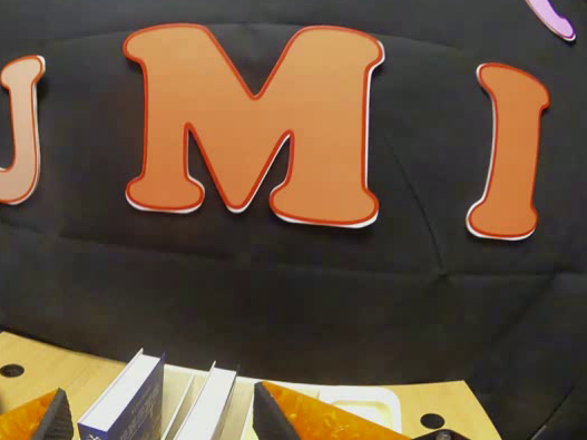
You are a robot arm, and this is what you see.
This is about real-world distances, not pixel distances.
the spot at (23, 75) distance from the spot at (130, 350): 66.0cm
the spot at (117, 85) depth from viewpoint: 47.9cm
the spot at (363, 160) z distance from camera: 51.6cm
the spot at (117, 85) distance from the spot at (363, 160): 40.3cm
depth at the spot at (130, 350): 61.9cm
